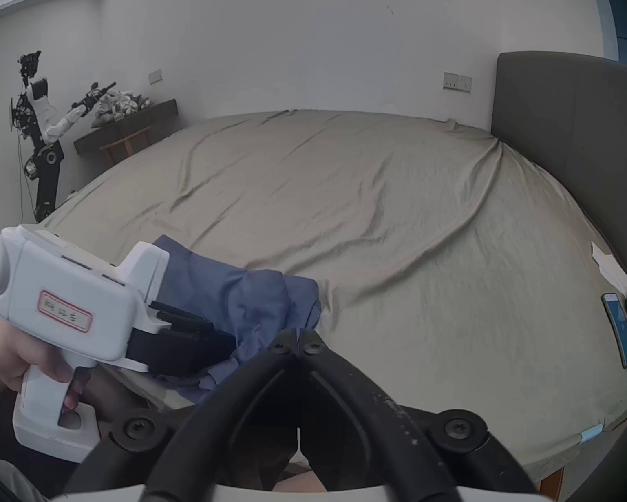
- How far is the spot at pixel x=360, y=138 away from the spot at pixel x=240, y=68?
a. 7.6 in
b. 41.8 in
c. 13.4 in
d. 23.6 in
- b.
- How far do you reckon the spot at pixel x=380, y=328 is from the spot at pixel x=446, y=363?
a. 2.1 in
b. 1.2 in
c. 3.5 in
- c.
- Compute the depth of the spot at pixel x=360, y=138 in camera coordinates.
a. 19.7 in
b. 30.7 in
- b.
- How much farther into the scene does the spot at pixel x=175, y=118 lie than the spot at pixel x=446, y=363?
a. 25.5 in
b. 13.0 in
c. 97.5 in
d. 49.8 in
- d.
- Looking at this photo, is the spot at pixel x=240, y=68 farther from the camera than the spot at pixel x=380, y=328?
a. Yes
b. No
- a.
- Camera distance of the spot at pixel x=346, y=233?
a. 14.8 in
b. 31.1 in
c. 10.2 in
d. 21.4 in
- a.
